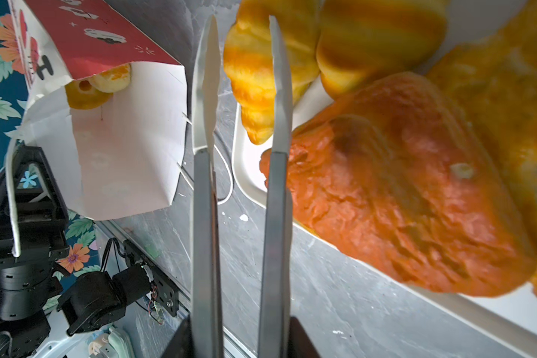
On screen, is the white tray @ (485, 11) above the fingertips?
Yep
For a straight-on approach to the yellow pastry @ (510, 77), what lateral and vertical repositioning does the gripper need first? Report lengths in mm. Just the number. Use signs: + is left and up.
(-120, 78)
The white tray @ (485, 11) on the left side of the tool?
Nope
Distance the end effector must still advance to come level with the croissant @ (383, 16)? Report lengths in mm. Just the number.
89
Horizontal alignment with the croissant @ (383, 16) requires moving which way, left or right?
right
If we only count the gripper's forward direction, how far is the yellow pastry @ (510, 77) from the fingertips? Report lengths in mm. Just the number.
56
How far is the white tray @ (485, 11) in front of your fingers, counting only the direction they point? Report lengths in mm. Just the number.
97
